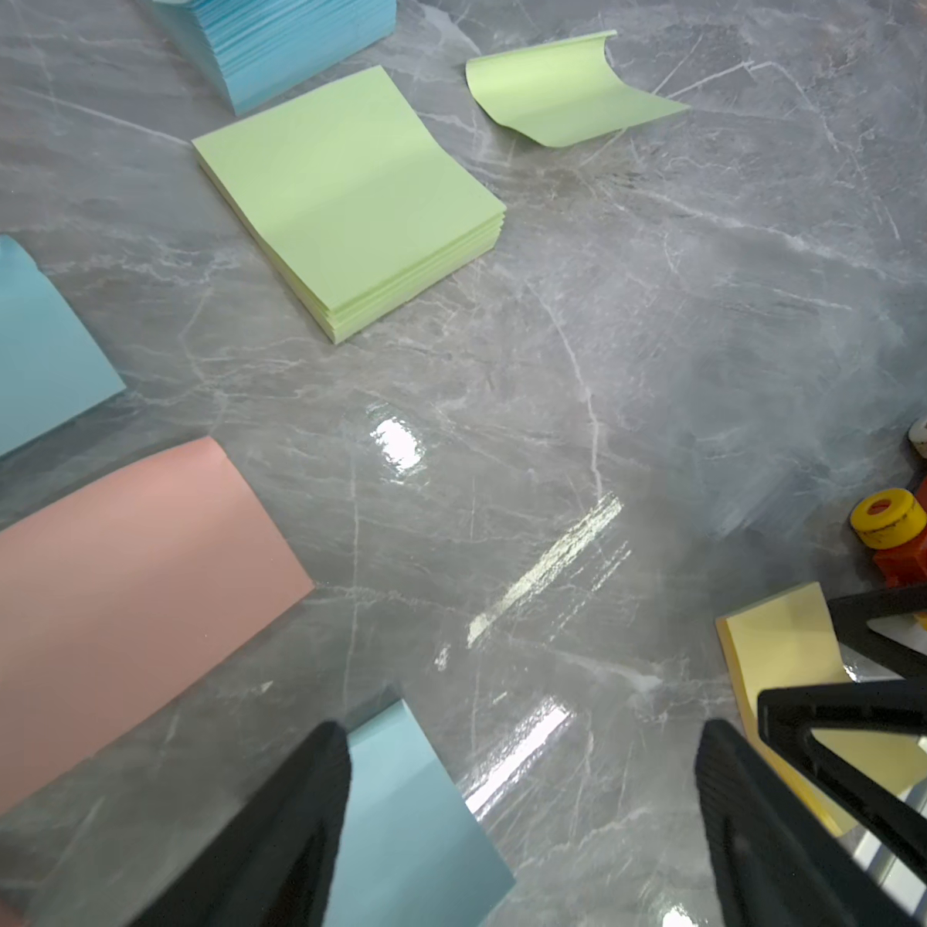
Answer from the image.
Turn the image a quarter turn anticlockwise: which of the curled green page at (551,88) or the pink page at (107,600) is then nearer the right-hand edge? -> the pink page
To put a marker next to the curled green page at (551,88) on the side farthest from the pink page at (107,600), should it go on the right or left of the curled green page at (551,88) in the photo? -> right
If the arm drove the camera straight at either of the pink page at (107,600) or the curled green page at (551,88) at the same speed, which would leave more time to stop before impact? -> the curled green page
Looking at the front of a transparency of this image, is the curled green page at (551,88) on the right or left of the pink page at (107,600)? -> right
